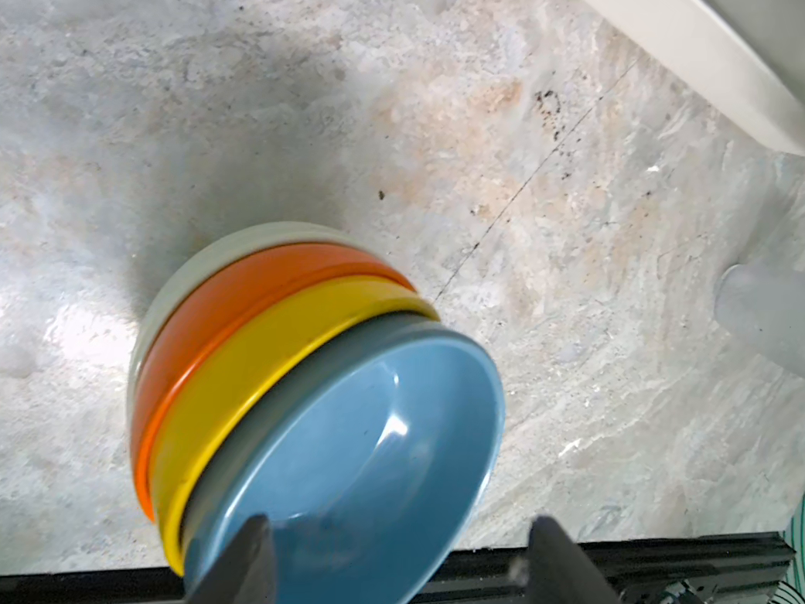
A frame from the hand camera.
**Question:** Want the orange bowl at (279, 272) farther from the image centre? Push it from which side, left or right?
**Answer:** right

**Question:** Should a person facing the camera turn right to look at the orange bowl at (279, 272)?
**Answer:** yes

